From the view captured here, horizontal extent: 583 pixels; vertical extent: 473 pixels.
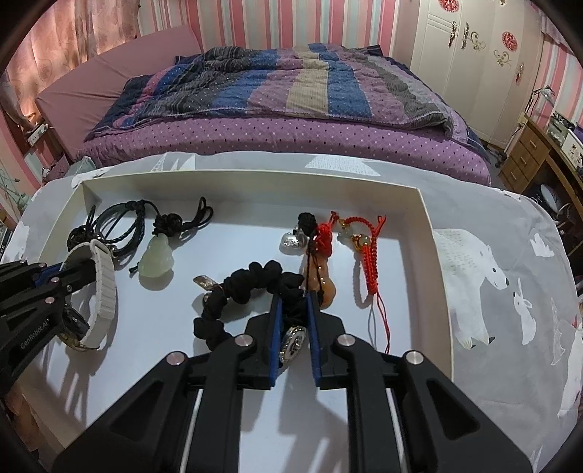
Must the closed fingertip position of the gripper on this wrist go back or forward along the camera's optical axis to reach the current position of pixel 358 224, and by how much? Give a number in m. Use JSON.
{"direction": "forward", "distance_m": 0.029}

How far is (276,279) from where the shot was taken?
0.12 meters

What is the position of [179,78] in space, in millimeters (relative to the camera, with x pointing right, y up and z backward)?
(-712, 1015, -1007)

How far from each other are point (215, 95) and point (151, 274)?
39.22 inches

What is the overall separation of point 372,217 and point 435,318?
8.5cm

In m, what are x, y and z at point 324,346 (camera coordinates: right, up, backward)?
(0.011, -0.039, -0.074)

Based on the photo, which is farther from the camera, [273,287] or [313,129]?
[313,129]

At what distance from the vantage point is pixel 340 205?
15.6cm

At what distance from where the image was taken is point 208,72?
1078mm

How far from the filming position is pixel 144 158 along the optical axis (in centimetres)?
22.0

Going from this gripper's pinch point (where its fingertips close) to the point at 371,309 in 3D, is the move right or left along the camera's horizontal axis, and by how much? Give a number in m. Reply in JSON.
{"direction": "right", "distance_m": 0.048}

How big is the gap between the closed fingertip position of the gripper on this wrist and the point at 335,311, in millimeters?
26

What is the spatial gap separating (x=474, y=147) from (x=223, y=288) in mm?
1079

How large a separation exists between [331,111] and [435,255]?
2.550 ft

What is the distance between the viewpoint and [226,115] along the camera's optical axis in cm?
77.0

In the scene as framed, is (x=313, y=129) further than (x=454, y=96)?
No

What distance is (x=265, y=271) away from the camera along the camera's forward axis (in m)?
0.12

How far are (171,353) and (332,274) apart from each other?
107mm

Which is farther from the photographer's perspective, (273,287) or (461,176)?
(461,176)

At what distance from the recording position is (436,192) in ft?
0.61

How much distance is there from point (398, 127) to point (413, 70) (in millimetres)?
1410

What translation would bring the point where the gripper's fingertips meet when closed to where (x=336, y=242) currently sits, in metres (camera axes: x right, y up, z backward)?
(0.030, 0.034, -0.027)

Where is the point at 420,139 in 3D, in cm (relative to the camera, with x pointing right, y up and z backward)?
(48.9, 38.2, -69.5)

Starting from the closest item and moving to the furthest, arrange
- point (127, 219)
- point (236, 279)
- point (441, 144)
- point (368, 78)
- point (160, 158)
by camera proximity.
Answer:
point (236, 279), point (127, 219), point (160, 158), point (441, 144), point (368, 78)

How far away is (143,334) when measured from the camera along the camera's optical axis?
4.63 inches

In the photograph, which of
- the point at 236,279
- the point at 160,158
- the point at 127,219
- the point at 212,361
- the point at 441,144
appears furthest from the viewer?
the point at 441,144

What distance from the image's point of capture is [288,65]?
1.04 meters
